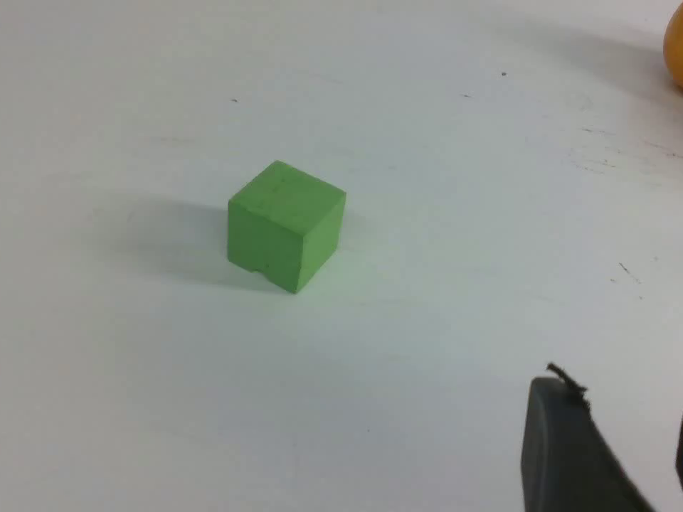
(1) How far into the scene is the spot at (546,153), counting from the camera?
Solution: 37.1 cm
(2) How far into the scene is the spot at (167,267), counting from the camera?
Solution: 26.7 cm
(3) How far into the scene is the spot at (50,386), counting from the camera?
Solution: 22.3 cm
